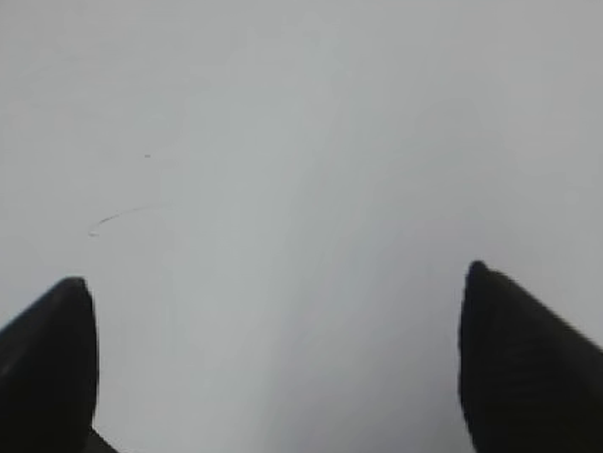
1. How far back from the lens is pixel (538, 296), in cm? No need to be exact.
36 centimetres
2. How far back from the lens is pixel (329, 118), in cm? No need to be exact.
41 centimetres
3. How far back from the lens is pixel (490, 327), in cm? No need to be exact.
11 centimetres
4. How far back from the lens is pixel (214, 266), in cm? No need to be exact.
37 centimetres
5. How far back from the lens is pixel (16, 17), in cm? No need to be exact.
46 centimetres
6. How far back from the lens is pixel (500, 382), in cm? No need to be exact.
11 centimetres
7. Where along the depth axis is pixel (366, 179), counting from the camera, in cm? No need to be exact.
39 centimetres
